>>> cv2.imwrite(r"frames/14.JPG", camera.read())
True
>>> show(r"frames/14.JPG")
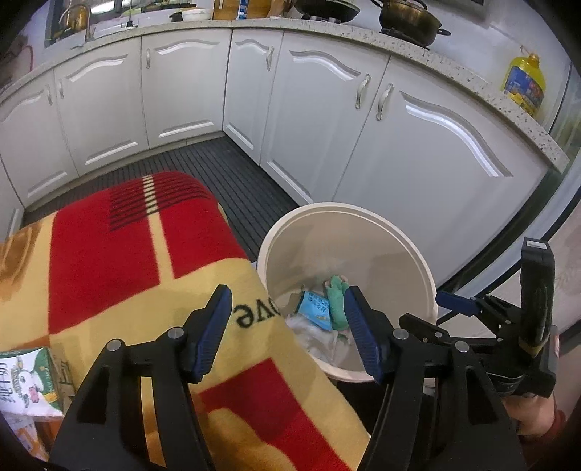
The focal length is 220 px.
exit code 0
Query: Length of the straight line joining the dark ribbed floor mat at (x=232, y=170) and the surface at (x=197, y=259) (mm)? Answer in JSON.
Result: {"estimate_mm": 989}
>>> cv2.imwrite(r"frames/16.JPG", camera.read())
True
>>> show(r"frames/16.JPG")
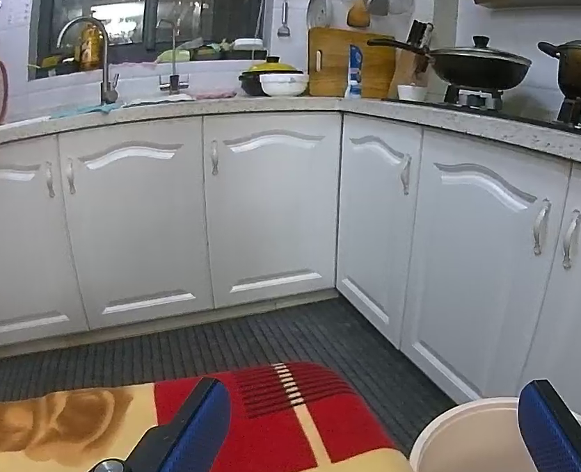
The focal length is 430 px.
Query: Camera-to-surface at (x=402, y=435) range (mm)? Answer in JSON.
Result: {"estimate_mm": 945}
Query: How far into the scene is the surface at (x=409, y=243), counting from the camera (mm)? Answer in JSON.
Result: {"estimate_mm": 1113}
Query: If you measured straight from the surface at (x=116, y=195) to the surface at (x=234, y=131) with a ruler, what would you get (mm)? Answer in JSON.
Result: {"estimate_mm": 417}
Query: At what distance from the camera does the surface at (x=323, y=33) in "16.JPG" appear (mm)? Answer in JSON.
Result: {"estimate_mm": 1514}
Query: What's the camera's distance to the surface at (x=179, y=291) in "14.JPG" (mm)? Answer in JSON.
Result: {"estimate_mm": 148}
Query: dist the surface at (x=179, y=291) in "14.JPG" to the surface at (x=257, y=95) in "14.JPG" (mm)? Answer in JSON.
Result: {"estimate_mm": 960}
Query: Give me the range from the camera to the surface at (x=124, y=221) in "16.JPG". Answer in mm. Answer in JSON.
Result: {"estimate_mm": 1284}
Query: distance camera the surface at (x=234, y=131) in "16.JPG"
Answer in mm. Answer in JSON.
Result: {"estimate_mm": 1313}
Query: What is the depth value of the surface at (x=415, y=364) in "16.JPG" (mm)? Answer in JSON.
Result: {"estimate_mm": 1218}
